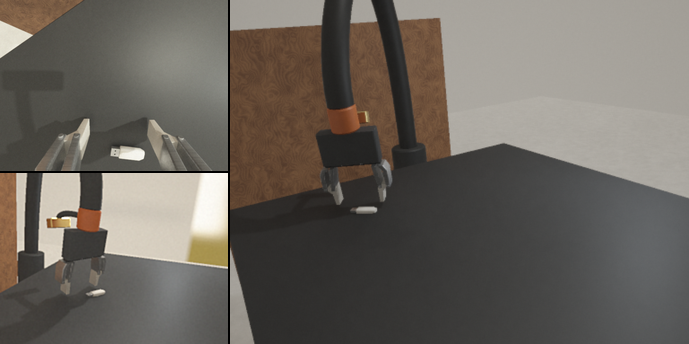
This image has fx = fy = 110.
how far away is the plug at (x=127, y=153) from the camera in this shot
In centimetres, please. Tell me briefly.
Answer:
About 14.5cm from the camera.
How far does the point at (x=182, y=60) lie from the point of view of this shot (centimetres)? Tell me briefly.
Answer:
13.7cm from the camera.
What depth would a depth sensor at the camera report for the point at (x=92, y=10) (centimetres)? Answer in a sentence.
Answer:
It's 12.4cm away.
